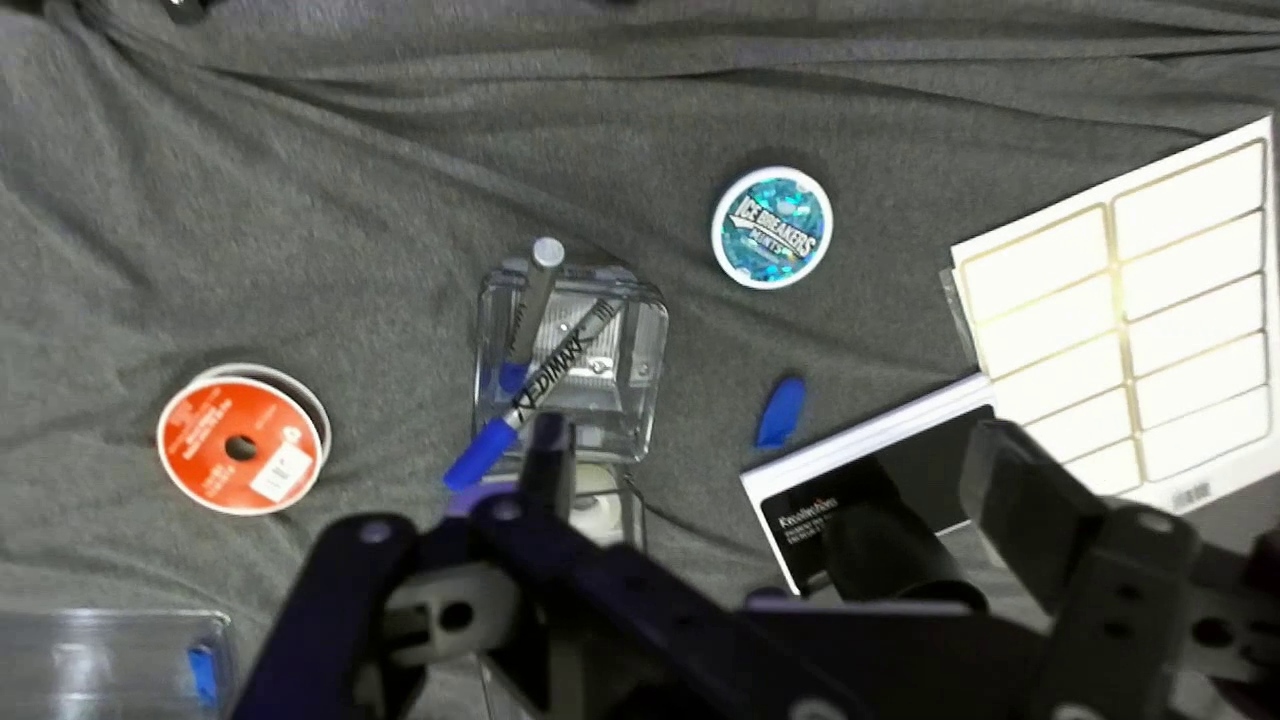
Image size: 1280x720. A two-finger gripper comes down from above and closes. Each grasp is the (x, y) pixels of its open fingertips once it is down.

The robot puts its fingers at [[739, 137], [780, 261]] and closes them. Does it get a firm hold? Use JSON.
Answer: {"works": false, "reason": "finger_hits_object"}

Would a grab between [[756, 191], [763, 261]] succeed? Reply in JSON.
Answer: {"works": false, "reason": "too_narrow"}

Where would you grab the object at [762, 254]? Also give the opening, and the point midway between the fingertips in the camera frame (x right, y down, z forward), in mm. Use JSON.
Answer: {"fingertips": [[719, 277], [816, 171]], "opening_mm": 90, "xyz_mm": [83, -90, 476]}

